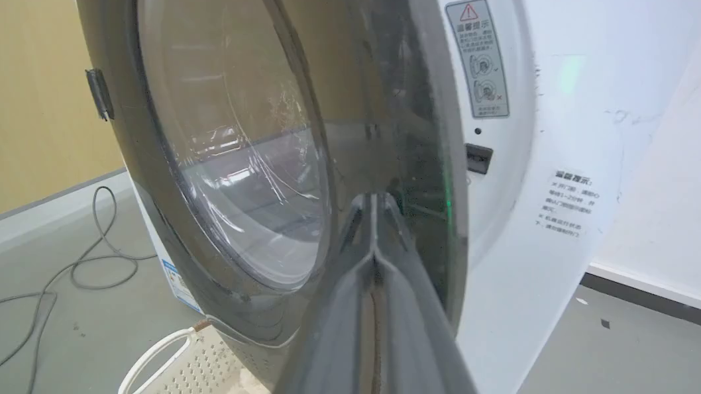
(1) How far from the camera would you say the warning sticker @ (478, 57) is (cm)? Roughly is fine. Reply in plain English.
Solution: The warning sticker @ (478, 57) has a depth from the camera of 22 cm.
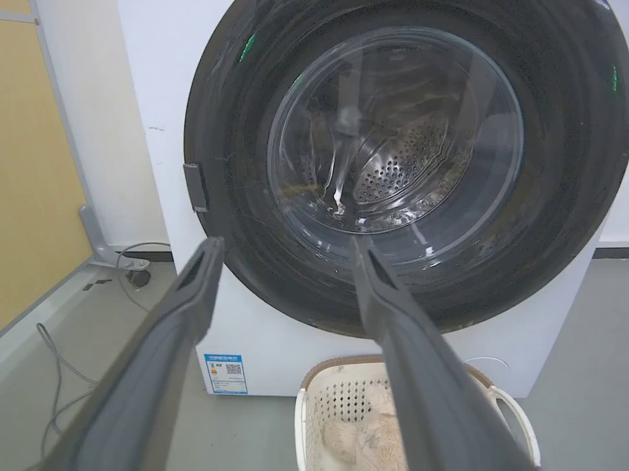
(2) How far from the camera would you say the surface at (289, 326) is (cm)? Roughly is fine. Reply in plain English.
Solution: The surface at (289, 326) has a depth from the camera of 54 cm.
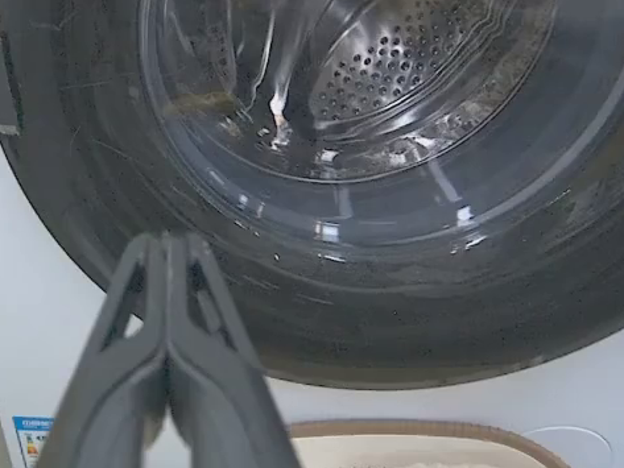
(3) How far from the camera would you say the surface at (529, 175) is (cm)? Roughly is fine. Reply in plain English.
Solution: The surface at (529, 175) has a depth from the camera of 49 cm.
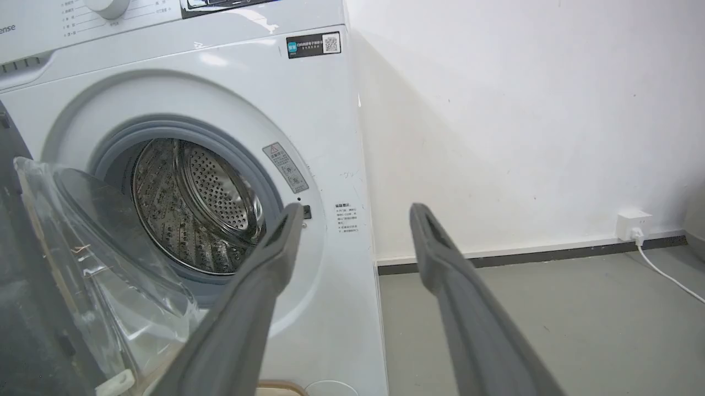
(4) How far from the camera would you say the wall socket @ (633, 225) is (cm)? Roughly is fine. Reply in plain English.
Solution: The wall socket @ (633, 225) has a depth from the camera of 88 cm.
